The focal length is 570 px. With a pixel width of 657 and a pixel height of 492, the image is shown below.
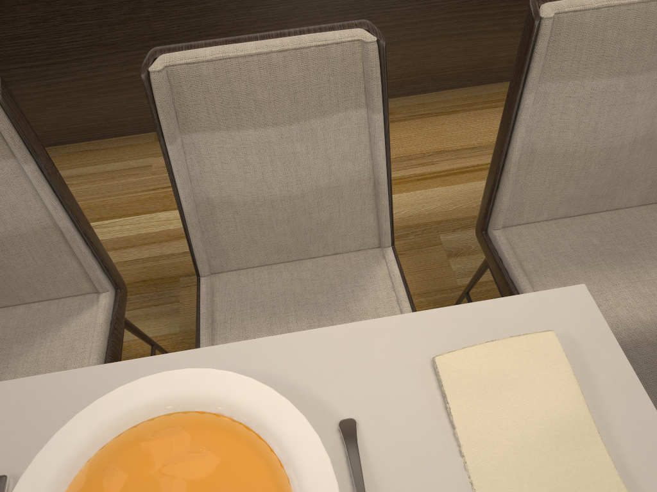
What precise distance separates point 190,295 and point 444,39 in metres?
1.28

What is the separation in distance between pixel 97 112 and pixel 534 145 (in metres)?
1.62

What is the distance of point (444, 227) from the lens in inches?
69.9

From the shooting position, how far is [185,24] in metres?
1.88

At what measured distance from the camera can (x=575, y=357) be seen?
0.64 meters

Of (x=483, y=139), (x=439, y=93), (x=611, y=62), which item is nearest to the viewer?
(x=611, y=62)

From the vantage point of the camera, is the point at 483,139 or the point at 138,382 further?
the point at 483,139

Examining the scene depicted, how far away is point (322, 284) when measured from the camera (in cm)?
109

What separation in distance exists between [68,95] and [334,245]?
53.8 inches

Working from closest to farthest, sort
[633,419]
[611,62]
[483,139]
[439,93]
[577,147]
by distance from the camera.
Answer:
1. [633,419]
2. [611,62]
3. [577,147]
4. [483,139]
5. [439,93]

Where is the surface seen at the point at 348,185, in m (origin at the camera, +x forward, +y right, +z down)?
(1.03, 0.04, -0.07)

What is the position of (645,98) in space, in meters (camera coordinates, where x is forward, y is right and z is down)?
(0.99, 0.55, -0.22)

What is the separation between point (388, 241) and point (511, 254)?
24cm

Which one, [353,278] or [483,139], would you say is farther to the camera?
[483,139]

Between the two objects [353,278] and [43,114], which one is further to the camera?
[43,114]

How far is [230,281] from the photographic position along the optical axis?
1114 millimetres

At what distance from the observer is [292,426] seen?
0.57m

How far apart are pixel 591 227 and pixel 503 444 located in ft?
2.35

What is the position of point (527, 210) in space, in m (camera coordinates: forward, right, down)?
(1.14, 0.40, -0.02)

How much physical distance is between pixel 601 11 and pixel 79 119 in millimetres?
1796

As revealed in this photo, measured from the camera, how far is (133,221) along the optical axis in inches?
73.4

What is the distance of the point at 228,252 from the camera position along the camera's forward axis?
110 centimetres

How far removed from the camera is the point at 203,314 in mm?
1047
